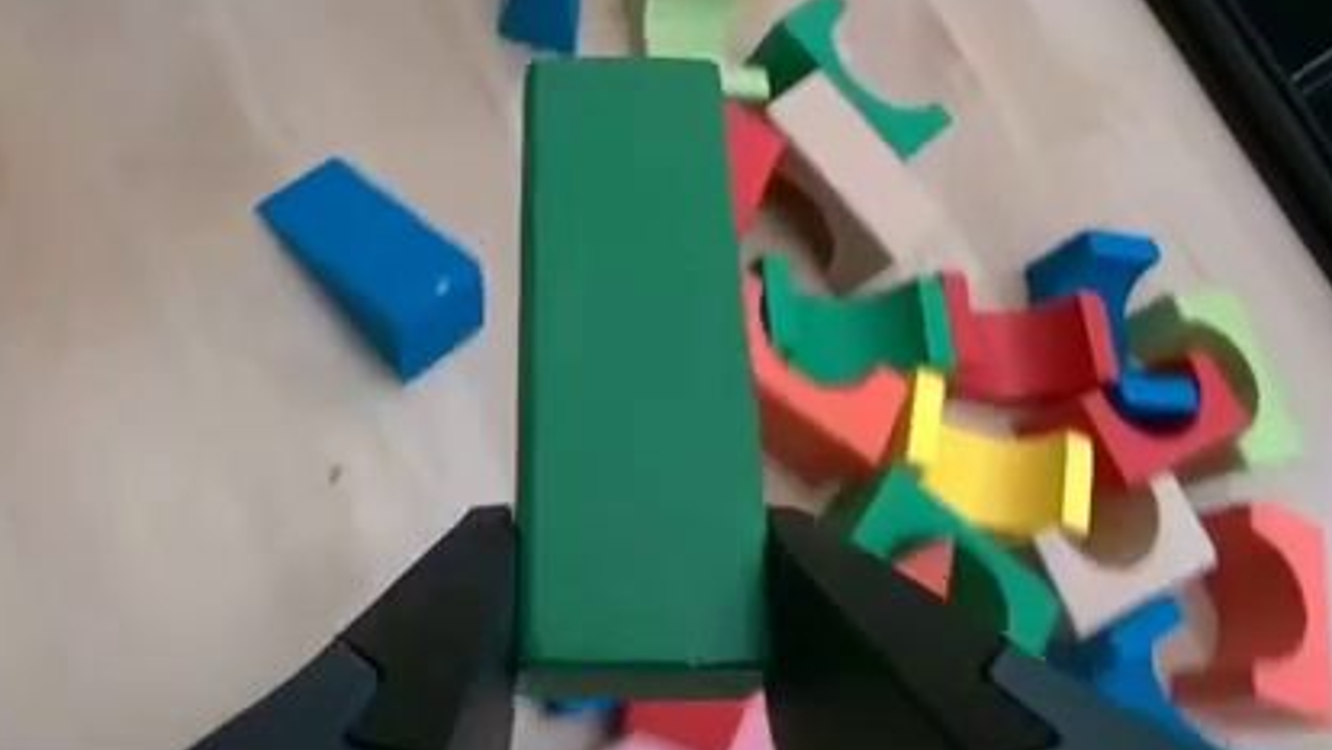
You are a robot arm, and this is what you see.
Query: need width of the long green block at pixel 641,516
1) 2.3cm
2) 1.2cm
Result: 1)
